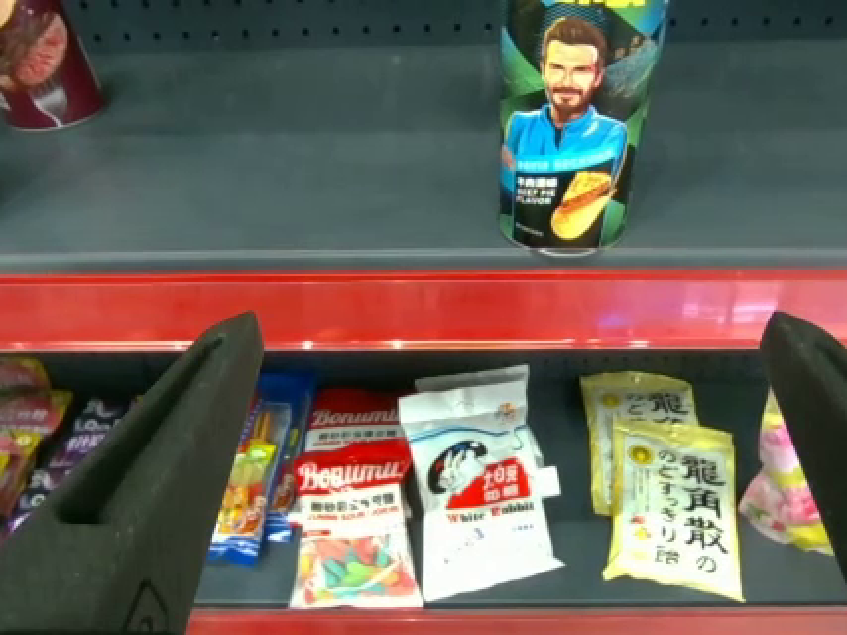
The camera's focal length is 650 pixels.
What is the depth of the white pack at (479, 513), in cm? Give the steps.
Actual size ≈ 21.0 cm
Endpoints: (453, 390), (494, 584)
Size in pixels = √((494 - 453)² + (584 - 390)²) = 198 px
Depth = focal length × actual size / size in pixels = 650 × 21.0 / 198 = 68.9 cm
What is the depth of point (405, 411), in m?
0.718
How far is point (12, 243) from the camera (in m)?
0.349
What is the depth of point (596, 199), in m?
0.298
